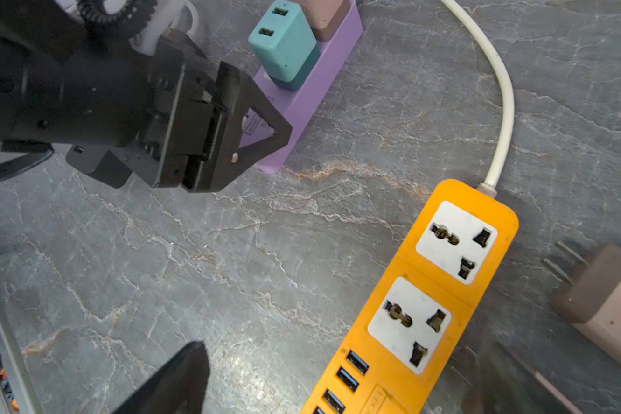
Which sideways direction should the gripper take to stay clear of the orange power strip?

Left

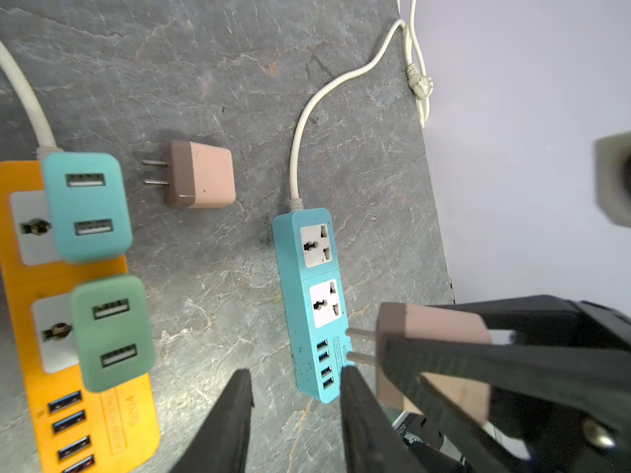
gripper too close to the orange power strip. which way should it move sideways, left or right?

Right

